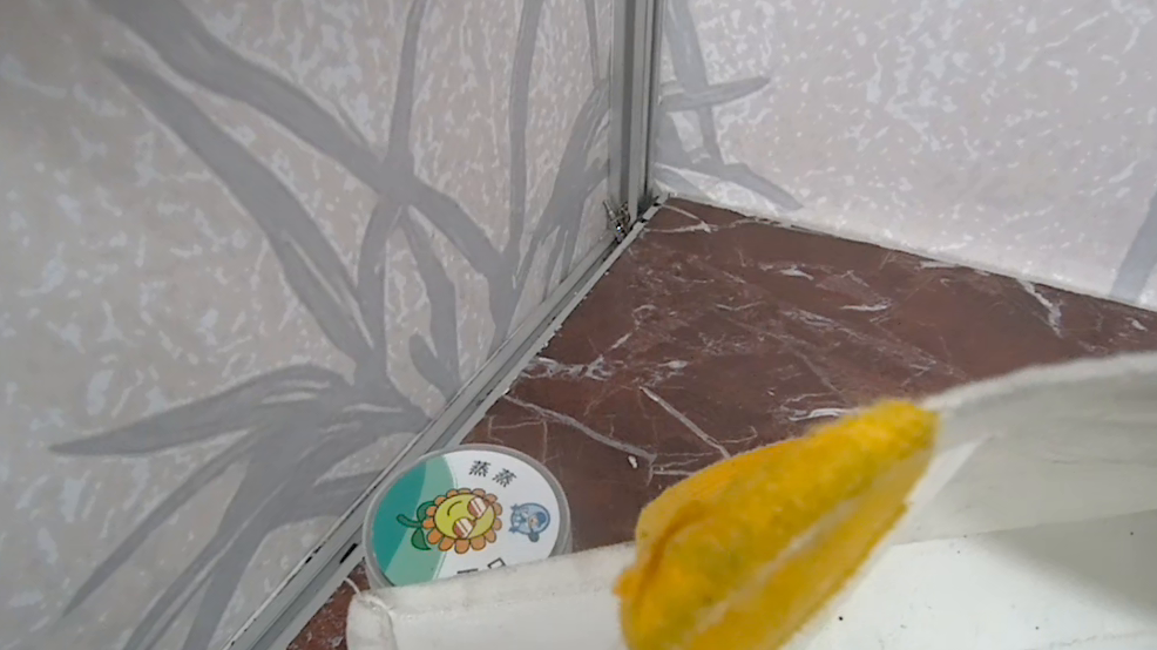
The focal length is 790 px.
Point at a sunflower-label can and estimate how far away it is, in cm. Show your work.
Location: (467, 510)
Edge pixels: (365, 527), (562, 493)
Size in pixels = sqrt((562 - 365)^2 + (527 - 493)^2) = 200 px
Actual size: about 7.9 cm
Distance = focal length * actual size / size in pixels = 790 * 7.9 / 200 = 31.2 cm
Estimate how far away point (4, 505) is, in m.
0.304
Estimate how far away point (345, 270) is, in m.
0.436
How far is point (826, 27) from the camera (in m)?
0.581
